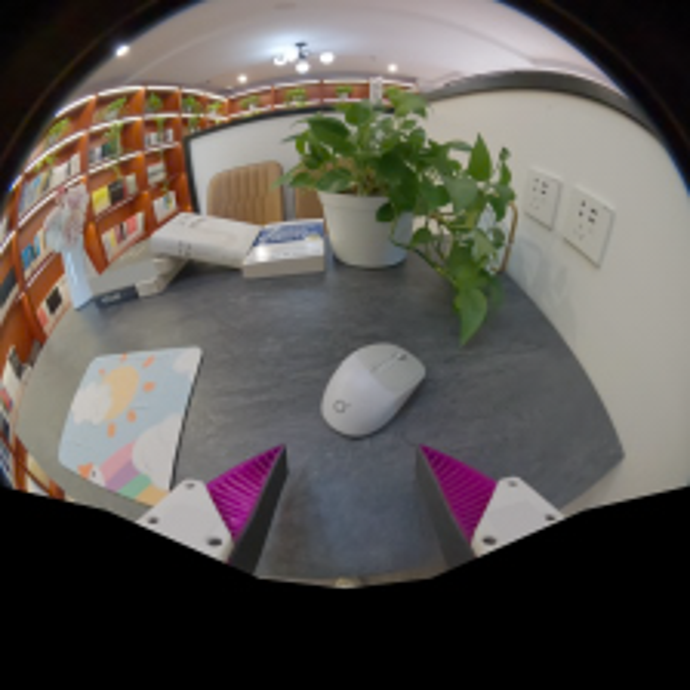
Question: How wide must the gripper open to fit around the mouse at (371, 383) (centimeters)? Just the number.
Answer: 6.0

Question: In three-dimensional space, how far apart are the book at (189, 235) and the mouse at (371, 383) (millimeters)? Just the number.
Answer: 440

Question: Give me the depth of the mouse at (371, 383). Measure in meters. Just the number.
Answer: 0.218

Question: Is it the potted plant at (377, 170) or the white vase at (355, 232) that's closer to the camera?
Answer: potted plant

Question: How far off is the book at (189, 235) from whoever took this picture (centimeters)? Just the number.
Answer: 41.5

